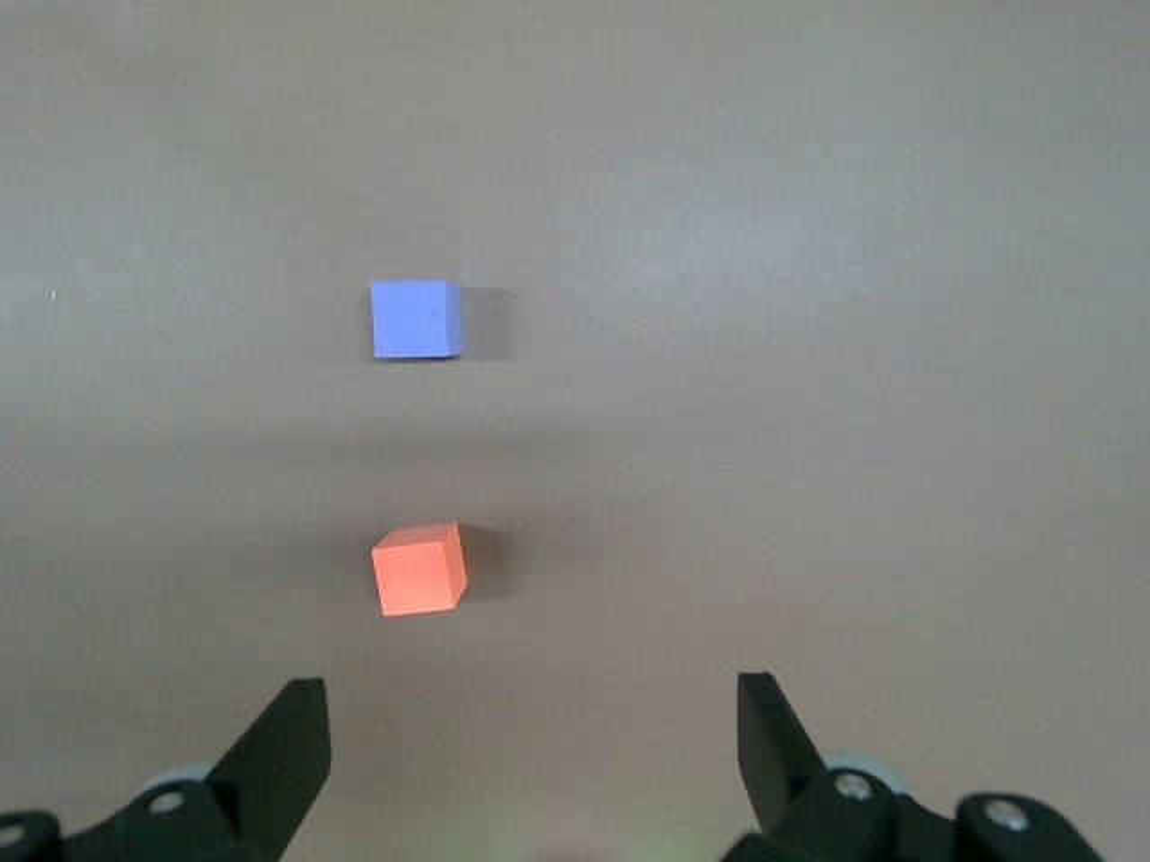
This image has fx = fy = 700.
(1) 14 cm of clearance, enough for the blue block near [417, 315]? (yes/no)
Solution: Yes.
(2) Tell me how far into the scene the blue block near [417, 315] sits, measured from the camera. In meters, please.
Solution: 0.551 m.
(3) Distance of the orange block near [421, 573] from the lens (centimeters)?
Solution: 58.3 cm.
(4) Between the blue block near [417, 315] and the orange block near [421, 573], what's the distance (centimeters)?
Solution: 21.4 cm.
